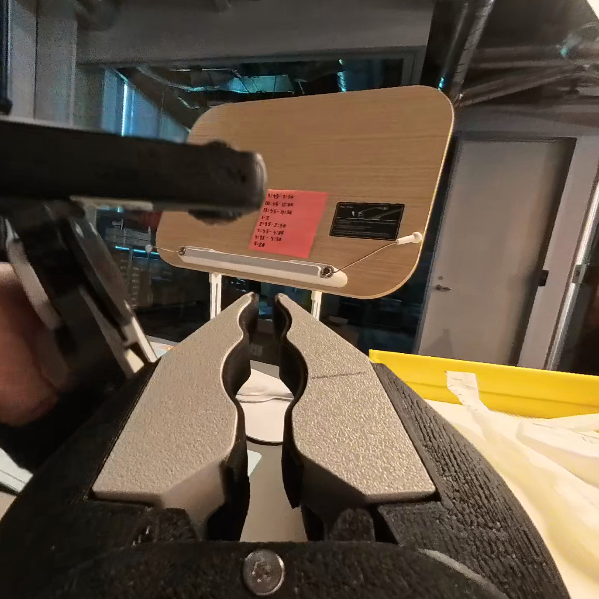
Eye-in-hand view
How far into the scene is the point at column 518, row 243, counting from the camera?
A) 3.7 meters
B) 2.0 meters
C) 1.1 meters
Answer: A
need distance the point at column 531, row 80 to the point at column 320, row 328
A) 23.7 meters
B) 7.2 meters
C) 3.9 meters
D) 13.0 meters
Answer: C
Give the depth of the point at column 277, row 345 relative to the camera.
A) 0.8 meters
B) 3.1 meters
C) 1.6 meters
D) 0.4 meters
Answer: B
